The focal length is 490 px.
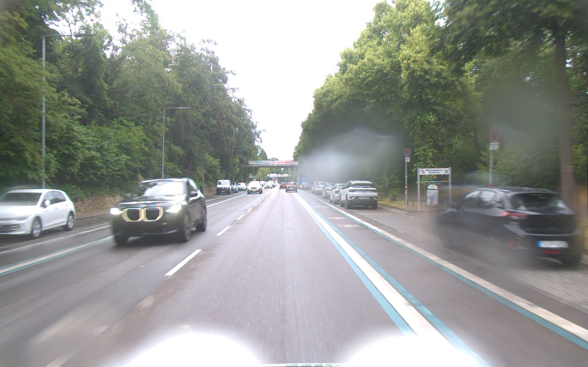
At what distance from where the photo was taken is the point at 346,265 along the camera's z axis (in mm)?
9171

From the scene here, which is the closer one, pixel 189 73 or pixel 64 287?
pixel 64 287

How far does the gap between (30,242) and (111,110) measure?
2526 centimetres

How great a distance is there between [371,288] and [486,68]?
26993mm

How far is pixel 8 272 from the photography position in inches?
350

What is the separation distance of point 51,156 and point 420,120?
1841 cm

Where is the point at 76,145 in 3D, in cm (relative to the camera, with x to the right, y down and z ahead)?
(-1136, -173, 2530)

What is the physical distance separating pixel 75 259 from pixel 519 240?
29.2 ft

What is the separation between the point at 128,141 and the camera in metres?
34.1

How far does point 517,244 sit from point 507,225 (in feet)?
1.28

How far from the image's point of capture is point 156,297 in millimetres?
6564

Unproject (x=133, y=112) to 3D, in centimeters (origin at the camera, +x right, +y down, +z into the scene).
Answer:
(-1476, -584, 4428)

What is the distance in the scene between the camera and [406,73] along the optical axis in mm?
22821

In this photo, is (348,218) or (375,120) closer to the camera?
(348,218)

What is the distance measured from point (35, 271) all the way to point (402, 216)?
16.8 m

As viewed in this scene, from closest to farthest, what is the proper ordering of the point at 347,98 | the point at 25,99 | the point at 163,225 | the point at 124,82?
the point at 163,225 → the point at 25,99 → the point at 347,98 → the point at 124,82

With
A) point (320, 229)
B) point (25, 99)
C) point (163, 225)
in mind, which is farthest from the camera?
point (25, 99)

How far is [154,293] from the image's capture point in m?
6.76

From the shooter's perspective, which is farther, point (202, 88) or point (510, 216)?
point (202, 88)

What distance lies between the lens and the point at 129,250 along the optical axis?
11563 millimetres

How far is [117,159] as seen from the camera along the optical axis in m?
30.5

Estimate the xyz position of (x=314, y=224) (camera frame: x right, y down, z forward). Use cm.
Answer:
(58, 153, 1782)

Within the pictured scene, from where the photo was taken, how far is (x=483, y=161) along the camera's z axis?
122 ft
